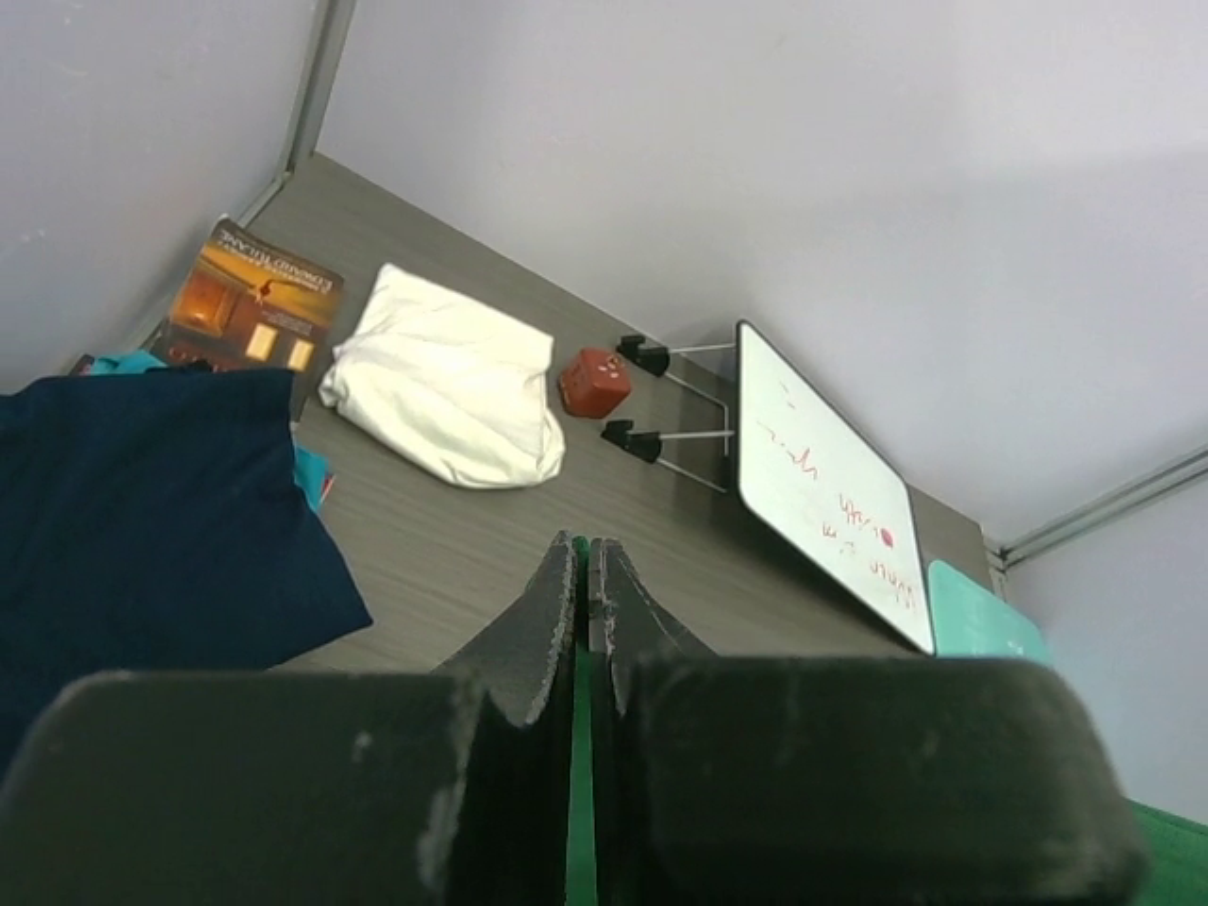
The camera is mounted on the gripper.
### Knock the brown book at x=253, y=306 into the red block at x=593, y=385: which way does the red block at x=593, y=385 go on camera, right or left?
Right

### In a horizontally flipped copy of this photo, which side of the red block at x=593, y=385 would the brown book at x=253, y=306 be on: right or left?
Right

